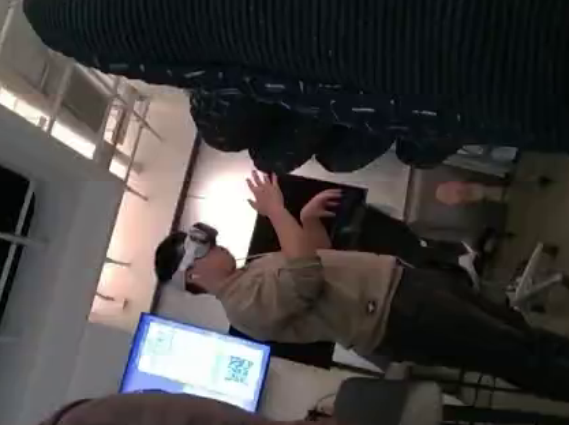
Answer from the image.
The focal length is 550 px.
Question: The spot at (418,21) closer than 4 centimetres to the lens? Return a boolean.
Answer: False

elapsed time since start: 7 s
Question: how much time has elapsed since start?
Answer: 7 s

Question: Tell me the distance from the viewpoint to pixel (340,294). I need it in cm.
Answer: 134.0 centimetres

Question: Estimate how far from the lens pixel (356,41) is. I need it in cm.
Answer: 7.1 centimetres

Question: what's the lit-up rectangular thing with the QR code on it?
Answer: a display screen

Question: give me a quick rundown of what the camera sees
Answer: The view is turned sideways, showing an indoor room with a person in a light brown top and dark pants holding both hands up in front of them. They have a headset on, and a lit screen is near their head. Dark ribbed material fills the top of the frame, with pale walls and bright lighting on the left.

